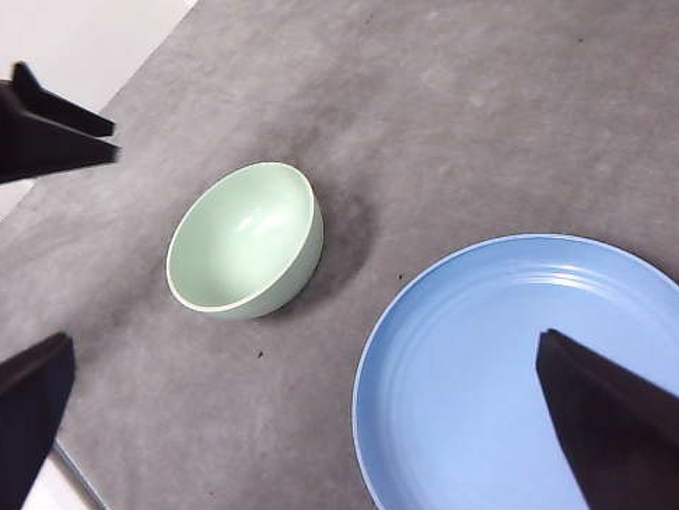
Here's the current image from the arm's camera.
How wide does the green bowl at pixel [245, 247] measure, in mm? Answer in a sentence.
Width-wise, the green bowl at pixel [245, 247] comes in at 134 millimeters.
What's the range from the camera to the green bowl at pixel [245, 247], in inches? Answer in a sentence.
The camera sees the green bowl at pixel [245, 247] at a depth of 21.7 inches.
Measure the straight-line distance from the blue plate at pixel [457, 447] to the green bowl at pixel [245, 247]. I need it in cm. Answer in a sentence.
The distance of the blue plate at pixel [457, 447] from the green bowl at pixel [245, 247] is about 25.5 centimeters.
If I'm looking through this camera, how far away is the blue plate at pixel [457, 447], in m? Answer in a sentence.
The z-distance from the camera to the blue plate at pixel [457, 447] is 0.363 meters.
